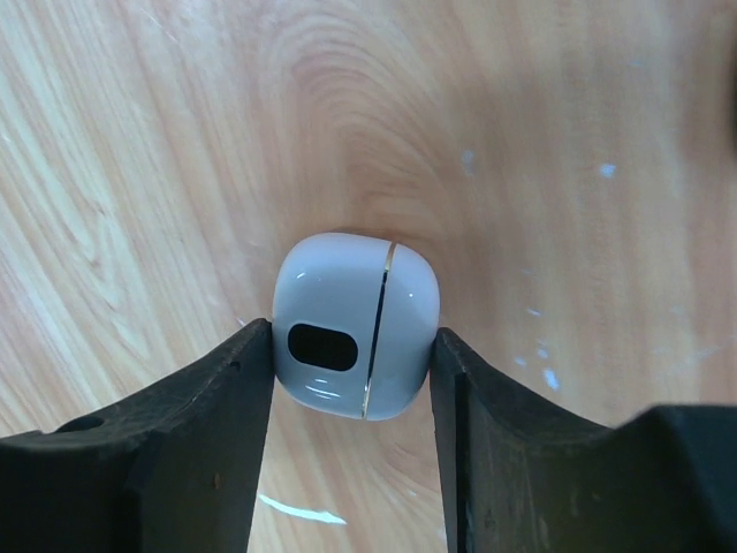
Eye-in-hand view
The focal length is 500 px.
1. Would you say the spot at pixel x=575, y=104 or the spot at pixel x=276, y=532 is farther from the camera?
the spot at pixel x=276, y=532
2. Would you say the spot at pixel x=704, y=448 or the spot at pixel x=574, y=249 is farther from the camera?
the spot at pixel x=574, y=249
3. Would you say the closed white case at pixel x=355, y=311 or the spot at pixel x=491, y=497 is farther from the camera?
the closed white case at pixel x=355, y=311
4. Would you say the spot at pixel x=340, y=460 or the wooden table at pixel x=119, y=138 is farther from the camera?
the spot at pixel x=340, y=460
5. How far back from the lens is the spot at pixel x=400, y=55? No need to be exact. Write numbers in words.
thirteen centimetres
